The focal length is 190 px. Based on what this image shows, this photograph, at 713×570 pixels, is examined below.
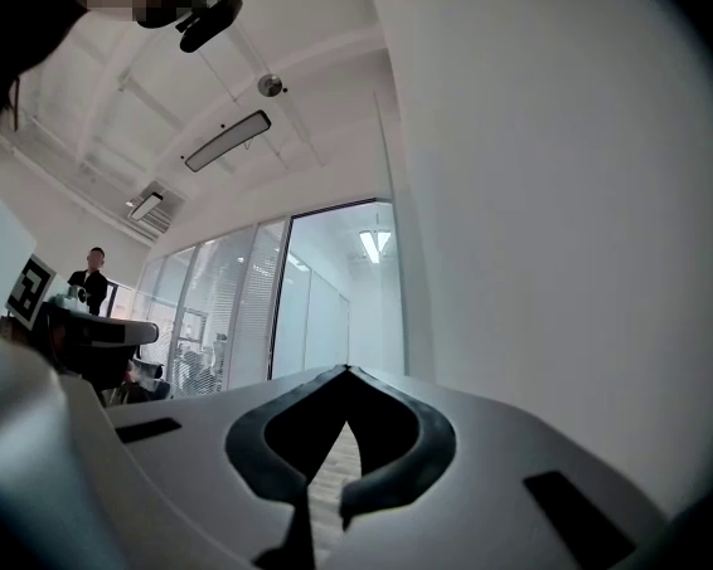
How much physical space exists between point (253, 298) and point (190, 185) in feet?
10.06

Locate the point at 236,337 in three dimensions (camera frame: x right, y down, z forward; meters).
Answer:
(-1.057, 0.482, 1.493)

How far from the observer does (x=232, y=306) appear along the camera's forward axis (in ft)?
5.25

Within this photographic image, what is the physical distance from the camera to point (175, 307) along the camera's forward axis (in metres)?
1.92

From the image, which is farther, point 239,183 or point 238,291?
point 239,183

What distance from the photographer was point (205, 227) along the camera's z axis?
2200 mm

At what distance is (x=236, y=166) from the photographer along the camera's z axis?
7.882ft

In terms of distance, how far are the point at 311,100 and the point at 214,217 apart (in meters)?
2.03

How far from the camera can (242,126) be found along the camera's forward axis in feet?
3.91

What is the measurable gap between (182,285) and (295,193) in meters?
1.96

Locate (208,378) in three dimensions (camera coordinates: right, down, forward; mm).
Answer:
(-1410, 923, 1461)

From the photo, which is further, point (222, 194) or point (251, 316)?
point (222, 194)

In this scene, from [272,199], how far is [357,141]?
118.6cm

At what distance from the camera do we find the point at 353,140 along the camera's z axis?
1.88 m

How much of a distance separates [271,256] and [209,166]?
239.5 centimetres

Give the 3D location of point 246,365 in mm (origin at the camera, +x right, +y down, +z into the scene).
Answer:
(-903, 679, 1387)

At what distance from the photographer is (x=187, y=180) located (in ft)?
7.95

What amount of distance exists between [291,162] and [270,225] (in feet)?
3.19

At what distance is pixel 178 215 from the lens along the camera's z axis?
277.6 centimetres

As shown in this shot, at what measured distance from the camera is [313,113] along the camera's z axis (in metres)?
1.82

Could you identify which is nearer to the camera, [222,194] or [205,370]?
[205,370]
